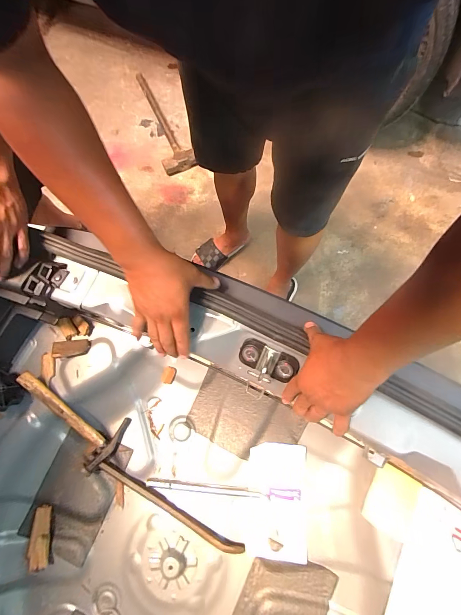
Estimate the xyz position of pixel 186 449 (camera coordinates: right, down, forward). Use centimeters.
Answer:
(-9.5, 30.4, 64.3)

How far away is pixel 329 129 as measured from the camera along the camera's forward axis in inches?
20.87

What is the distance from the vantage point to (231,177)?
2.808ft

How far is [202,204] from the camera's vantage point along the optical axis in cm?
130.4

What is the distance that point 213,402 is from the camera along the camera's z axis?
65.4 centimetres

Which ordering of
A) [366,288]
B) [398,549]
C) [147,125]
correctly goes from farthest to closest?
[147,125], [366,288], [398,549]

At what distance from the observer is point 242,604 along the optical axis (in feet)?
1.80

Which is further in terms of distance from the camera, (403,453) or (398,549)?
(398,549)

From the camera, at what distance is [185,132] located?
1399 mm

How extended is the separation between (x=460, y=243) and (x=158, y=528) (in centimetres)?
68.4

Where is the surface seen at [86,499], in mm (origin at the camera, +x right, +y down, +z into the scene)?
(-294, 392, 615)

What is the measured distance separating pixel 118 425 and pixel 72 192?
0.49 metres

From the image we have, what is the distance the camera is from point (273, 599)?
0.55 m

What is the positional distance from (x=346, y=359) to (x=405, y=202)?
44.96 inches

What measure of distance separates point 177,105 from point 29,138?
4.392 feet

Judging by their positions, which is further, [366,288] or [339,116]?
[366,288]

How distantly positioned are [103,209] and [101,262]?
18.2 centimetres

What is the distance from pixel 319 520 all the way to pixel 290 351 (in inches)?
13.92

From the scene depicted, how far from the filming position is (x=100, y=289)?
53.4cm

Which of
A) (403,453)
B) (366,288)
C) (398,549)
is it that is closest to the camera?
(403,453)

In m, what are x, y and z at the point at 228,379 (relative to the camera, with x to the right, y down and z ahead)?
(-0.005, 0.155, 0.651)

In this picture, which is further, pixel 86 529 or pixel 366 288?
pixel 366 288

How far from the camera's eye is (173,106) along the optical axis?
1.41m
